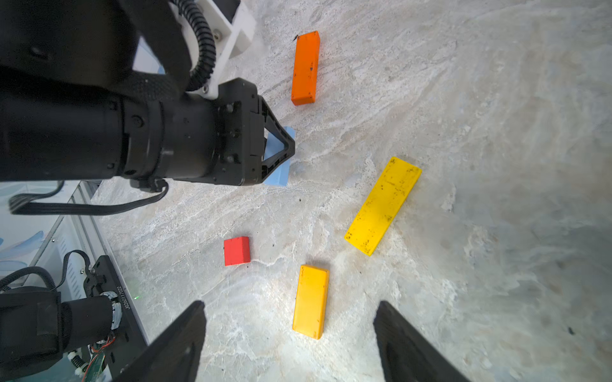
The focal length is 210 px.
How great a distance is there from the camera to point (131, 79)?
10.3 centimetres

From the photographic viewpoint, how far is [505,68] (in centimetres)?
19.8

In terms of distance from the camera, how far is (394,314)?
0.264 feet

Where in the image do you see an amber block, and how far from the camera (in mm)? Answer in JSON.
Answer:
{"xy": [310, 302], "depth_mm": 214}

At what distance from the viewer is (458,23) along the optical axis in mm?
223

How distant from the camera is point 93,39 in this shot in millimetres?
72

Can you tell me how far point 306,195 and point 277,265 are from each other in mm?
85

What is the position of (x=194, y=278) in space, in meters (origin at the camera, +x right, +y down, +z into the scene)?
(-0.135, 0.114, 0.298)

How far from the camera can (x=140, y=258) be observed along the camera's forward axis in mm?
352

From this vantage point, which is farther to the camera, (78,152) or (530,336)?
(530,336)

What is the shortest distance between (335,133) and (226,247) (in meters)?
0.19

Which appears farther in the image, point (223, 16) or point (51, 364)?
point (51, 364)

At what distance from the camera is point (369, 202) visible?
21.0cm

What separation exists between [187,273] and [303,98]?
10.83 inches

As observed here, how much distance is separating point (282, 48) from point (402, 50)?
163 millimetres

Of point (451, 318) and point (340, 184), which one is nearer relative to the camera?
point (451, 318)

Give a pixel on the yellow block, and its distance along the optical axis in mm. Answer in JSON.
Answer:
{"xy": [383, 204], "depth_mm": 204}

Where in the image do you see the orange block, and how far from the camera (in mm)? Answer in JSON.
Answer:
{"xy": [306, 67], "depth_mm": 273}

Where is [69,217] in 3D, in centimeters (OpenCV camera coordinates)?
(-48.6, 5.5, 46.7)

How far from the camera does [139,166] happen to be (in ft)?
0.40
